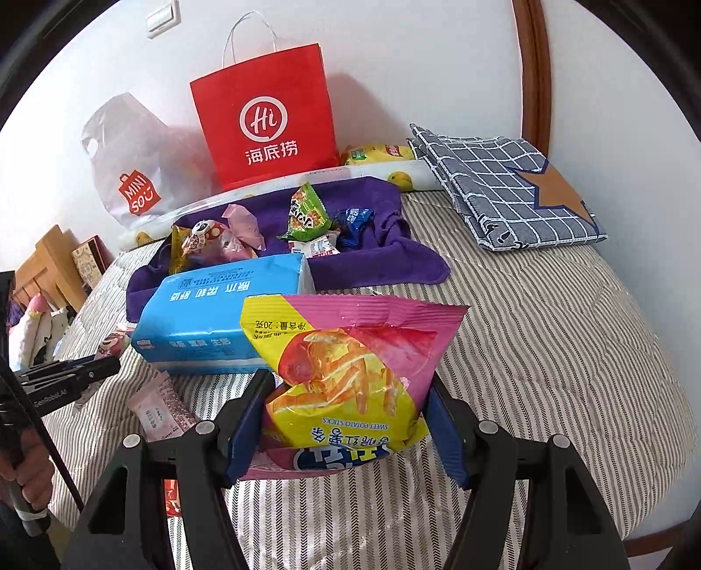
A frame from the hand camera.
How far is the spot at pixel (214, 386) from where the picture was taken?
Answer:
Approximately 20.0 centimetres.
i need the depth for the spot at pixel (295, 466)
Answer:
Around 8.9 centimetres.
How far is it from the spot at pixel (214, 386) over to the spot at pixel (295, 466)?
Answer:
Close to 14.4 centimetres.
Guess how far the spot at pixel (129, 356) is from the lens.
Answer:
That's 23.3 centimetres.
